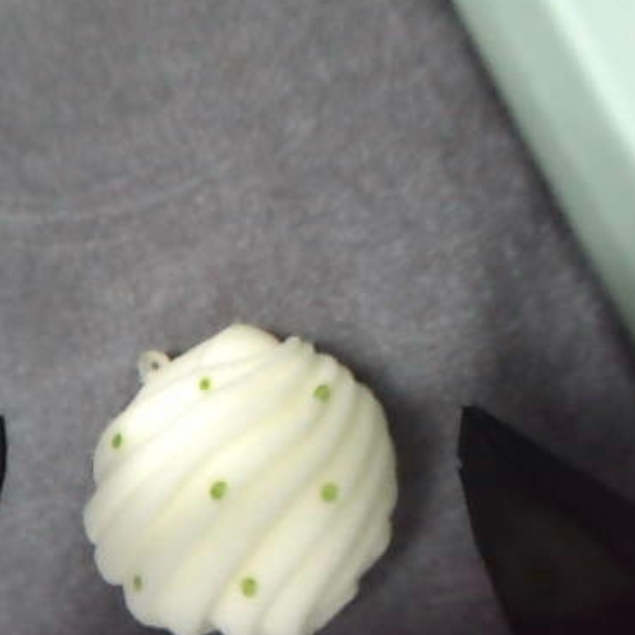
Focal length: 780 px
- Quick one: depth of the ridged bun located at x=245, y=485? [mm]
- 127 millimeters
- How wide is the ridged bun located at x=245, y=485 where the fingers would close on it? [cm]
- 5.4 centimeters
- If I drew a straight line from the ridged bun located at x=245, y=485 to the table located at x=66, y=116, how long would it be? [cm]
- 9.1 centimeters
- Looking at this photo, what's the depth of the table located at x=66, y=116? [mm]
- 173 millimeters
